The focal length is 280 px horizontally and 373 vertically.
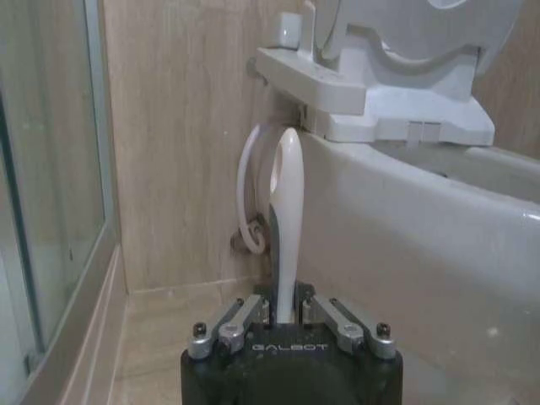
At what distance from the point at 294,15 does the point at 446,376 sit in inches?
23.32

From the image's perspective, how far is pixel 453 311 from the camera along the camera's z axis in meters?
0.32

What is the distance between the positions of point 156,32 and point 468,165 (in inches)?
29.82

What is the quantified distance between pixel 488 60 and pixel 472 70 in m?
0.03

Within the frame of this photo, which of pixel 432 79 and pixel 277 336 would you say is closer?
pixel 277 336

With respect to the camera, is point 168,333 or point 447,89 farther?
point 168,333

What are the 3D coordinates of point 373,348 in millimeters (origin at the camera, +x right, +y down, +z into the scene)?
(51, 54, 138)

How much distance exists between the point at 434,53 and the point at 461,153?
16.5cm

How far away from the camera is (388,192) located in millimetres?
359

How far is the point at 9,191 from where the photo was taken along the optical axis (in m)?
0.35

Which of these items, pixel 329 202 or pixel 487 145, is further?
pixel 487 145

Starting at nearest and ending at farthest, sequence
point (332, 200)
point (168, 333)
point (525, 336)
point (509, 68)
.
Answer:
point (525, 336)
point (332, 200)
point (168, 333)
point (509, 68)

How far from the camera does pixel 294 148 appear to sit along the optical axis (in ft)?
0.62

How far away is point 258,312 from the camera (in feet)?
0.57

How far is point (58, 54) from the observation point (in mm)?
544

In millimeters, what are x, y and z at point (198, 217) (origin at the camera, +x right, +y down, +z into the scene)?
(-221, 27, 823)

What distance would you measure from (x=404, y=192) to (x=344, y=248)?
0.371 feet

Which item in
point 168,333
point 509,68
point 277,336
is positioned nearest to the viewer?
point 277,336

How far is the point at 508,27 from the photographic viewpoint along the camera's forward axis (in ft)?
1.74

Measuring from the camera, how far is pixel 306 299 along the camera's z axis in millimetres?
189

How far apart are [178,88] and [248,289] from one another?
0.49 meters

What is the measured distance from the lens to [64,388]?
1.421ft

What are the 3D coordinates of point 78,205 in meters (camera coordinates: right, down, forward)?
(-0.424, 0.000, 0.595)
